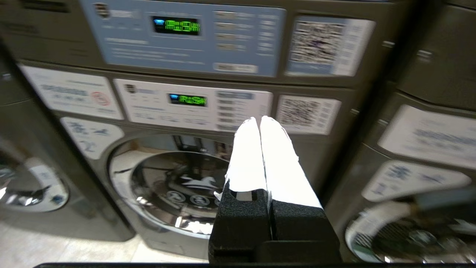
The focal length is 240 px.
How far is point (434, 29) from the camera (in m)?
0.320
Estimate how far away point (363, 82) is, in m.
0.393
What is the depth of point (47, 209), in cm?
90.5
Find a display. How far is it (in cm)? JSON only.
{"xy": [167, 25], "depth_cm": 34.1}
